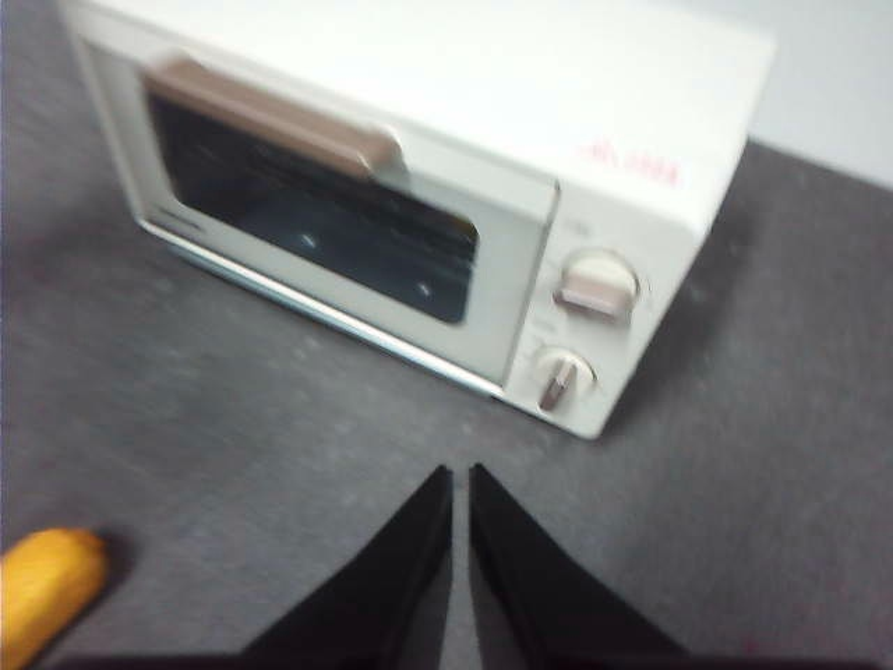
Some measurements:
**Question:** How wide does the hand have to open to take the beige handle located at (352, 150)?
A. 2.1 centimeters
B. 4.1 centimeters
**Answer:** A.

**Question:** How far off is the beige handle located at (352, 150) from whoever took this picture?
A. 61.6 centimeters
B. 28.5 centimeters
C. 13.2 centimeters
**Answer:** B.

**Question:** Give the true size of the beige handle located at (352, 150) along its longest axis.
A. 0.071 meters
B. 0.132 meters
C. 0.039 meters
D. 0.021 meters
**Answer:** B.

